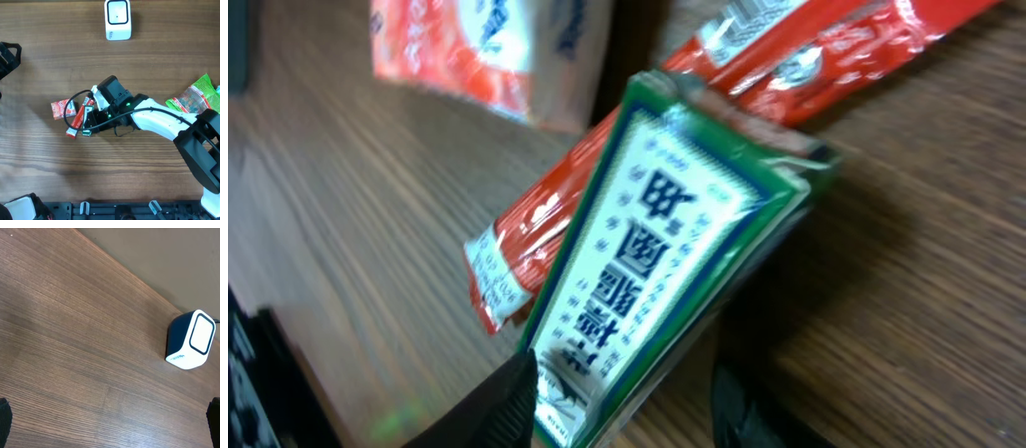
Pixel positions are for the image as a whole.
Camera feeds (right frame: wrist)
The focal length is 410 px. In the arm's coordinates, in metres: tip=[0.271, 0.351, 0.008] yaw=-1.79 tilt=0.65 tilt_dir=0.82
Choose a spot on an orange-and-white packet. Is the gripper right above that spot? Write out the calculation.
Orange-and-white packet: pixel (477, 50)
Where the gripper would land: (622, 371)
Offset right in the picture: about -0.032 m
Offset up in the picture: about 0.074 m
Picture right, in the arm's axes = (cos(yaw), sin(yaw)) = (cos(-1.79), sin(-1.79)) = (-0.217, -0.976)
Picture up, in the arm's axes = (-sin(yaw), cos(yaw)) = (0.976, -0.217)
Move = offset right * picture right + offset up * picture up = -0.032 * (-0.217, -0.976) + 0.074 * (0.976, -0.217) = (0.079, 0.015) m
Goal = tip + move = (0.271, 0.351) + (0.079, 0.015) = (0.350, 0.366) m
Distance to move = sqrt(0.079^2 + 0.015^2) = 0.080 m
Lined up (within 0.02 m)? 0.080 >= 0.02, so no
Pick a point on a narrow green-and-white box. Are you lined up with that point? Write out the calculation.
Narrow green-and-white box: pixel (663, 249)
Where the gripper would land: (622, 371)
Offset right in the picture: about 0.018 m
Offset up in the picture: about 0.033 m
Picture right, in the arm's axes = (cos(yaw), sin(yaw)) = (cos(-1.79), sin(-1.79)) = (-0.217, -0.976)
Picture up, in the arm's axes = (-sin(yaw), cos(yaw)) = (0.976, -0.217)
Move = offset right * picture right + offset up * picture up = 0.018 * (-0.217, -0.976) + 0.033 * (0.976, -0.217) = (0.028, -0.025) m
Goal = tip + move = (0.271, 0.351) + (0.028, -0.025) = (0.299, 0.326) m
Distance to move = sqrt(0.028^2 + (-0.025)^2) = 0.038 m
Lined up (within 0.02 m)? 0.038 >= 0.02, so no
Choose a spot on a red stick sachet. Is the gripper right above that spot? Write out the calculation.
Red stick sachet: pixel (545, 237)
Where the gripper would land: (622, 371)
Offset right in the picture: about -0.031 m
Offset up in the picture: about 0.028 m
Picture right, in the arm's axes = (cos(yaw), sin(yaw)) = (cos(-1.79), sin(-1.79)) = (-0.217, -0.976)
Picture up, in the arm's axes = (-sin(yaw), cos(yaw)) = (0.976, -0.217)
Move = offset right * picture right + offset up * picture up = -0.031 * (-0.217, -0.976) + 0.028 * (0.976, -0.217) = (0.034, 0.024) m
Goal = tip + move = (0.271, 0.351) + (0.034, 0.024) = (0.305, 0.375) m
Distance to move = sqrt(0.034^2 + 0.024^2) = 0.042 m
Lined up (within 0.02 m)? 0.042 >= 0.02, so no
